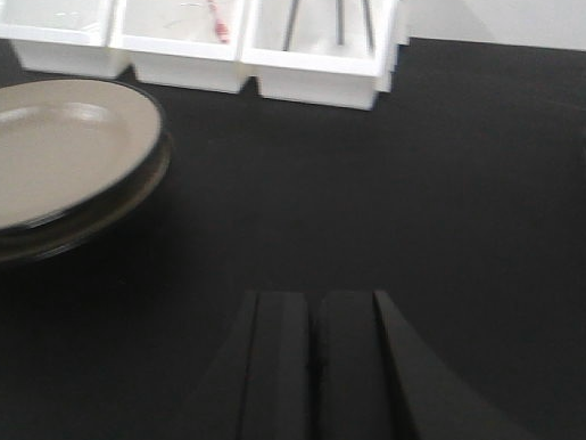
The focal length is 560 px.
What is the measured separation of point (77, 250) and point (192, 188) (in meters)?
0.110

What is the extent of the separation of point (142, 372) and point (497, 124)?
41.7 cm

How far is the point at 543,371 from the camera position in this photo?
1.152ft

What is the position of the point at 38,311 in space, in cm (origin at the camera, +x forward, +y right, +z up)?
(41.5, -18.0, -6.4)

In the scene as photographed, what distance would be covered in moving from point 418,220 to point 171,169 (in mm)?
238

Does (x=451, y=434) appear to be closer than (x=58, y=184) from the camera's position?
Yes

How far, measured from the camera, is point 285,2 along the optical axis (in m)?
0.654

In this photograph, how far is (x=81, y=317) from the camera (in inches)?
16.05

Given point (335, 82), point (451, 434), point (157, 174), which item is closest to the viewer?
point (451, 434)

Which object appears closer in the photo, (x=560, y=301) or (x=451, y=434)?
(x=451, y=434)

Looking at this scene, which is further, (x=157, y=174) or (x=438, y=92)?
(x=438, y=92)

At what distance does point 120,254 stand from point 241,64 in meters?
0.283

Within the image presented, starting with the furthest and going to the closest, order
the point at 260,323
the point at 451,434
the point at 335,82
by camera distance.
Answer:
the point at 335,82
the point at 260,323
the point at 451,434

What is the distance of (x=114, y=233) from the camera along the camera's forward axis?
0.476 metres

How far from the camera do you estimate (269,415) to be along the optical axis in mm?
82

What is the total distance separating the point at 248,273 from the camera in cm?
42.9

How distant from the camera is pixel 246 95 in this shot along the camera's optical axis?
25.61 inches

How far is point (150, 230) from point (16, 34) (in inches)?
14.28

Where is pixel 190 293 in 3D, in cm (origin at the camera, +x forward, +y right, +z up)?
(41.7, -7.4, -5.3)

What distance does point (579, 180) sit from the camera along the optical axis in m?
0.494

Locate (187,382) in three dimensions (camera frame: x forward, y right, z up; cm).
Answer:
(36.0, -6.5, -10.0)

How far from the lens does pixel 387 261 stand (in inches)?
16.97

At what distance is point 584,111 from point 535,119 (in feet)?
0.185
